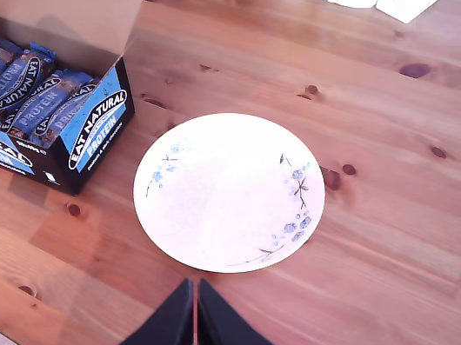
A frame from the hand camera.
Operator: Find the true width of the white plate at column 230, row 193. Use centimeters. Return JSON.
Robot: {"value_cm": 19.2}
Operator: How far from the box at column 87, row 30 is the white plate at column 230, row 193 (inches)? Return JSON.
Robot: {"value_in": 9.6}
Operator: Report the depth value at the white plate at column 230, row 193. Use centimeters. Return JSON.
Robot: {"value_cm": 43.1}
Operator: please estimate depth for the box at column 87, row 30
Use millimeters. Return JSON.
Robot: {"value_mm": 444}
